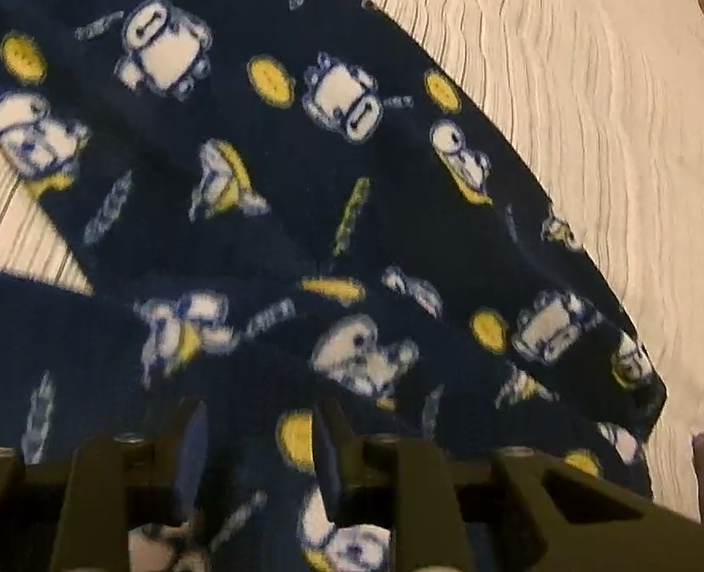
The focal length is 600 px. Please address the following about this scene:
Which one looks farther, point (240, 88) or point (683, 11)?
point (683, 11)

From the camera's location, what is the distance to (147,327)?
219mm

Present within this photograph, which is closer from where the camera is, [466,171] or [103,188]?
[103,188]

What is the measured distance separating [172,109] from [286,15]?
103 mm

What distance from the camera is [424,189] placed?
0.354 m

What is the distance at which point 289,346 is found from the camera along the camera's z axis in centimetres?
25.8

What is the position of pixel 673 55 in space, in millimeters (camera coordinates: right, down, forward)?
(462, -311, 705)

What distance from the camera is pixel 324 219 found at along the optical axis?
0.312 m

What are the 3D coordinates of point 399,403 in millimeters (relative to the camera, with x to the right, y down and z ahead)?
(24, 58, 291)

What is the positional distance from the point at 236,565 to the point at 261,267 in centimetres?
13.8

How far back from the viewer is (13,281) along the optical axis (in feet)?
0.642

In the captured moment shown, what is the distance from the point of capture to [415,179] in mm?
352

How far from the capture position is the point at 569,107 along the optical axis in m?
0.491

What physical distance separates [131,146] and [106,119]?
1.8cm

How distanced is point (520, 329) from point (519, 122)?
0.538ft

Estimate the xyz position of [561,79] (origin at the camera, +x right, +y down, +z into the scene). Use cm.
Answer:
(19.6, -18.3, 49.8)

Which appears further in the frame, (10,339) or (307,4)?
(307,4)

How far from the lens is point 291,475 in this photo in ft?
0.821

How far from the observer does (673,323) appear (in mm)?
516

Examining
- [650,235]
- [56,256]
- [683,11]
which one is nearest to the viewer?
[56,256]

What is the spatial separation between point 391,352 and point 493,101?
22.9cm

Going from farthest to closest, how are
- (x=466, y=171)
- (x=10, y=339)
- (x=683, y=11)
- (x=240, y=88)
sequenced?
(x=683, y=11), (x=466, y=171), (x=240, y=88), (x=10, y=339)

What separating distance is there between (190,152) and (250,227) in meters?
0.047
